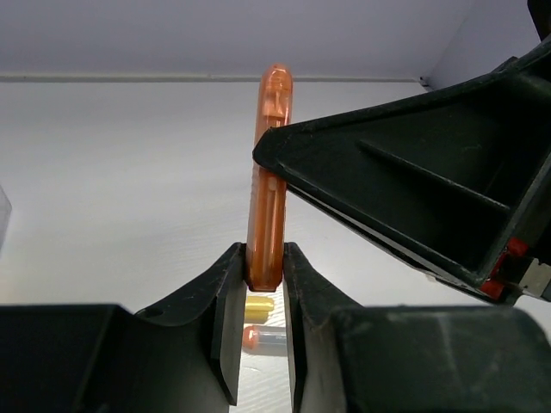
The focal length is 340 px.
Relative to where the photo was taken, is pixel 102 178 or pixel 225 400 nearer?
pixel 225 400

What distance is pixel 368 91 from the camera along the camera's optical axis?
70.0 centimetres

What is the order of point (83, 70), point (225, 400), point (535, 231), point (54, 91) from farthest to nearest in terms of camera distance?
point (83, 70) → point (54, 91) → point (535, 231) → point (225, 400)

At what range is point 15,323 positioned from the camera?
3.4cm

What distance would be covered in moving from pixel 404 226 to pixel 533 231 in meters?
0.038

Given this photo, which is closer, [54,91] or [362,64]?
[54,91]

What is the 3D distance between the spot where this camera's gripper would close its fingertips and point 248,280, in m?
0.051

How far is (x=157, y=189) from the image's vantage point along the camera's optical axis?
421 millimetres

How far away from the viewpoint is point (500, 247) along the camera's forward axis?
9.3 cm

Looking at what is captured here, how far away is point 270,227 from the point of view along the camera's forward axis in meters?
0.121

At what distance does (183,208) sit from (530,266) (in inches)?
14.55

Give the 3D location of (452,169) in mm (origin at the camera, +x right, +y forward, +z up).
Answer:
(55, 106, 13)

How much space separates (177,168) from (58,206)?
14.5 cm

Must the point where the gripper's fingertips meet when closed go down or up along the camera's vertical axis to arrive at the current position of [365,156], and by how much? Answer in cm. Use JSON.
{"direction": "up", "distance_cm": 3.4}

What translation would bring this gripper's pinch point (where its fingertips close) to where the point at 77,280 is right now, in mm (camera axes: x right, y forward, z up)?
(-193, 182, -53)

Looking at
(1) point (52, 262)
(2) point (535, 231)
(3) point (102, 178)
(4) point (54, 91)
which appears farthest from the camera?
(4) point (54, 91)

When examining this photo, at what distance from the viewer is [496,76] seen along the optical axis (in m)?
0.101

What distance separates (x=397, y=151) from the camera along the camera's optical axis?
10.8 centimetres

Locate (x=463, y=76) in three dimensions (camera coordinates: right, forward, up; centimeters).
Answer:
(41.7, 74.9, 30.4)

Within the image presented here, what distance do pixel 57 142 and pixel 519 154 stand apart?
494 millimetres

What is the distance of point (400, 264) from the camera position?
1.423ft

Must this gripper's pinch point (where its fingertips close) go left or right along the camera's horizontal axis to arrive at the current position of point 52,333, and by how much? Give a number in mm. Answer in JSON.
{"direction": "left", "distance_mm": 17}

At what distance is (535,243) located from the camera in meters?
0.102

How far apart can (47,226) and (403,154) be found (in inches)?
15.10

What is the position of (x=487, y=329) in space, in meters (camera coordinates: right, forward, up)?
(0.021, 0.034, -0.012)

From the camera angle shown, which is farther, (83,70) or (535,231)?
(83,70)

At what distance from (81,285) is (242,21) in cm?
48.9
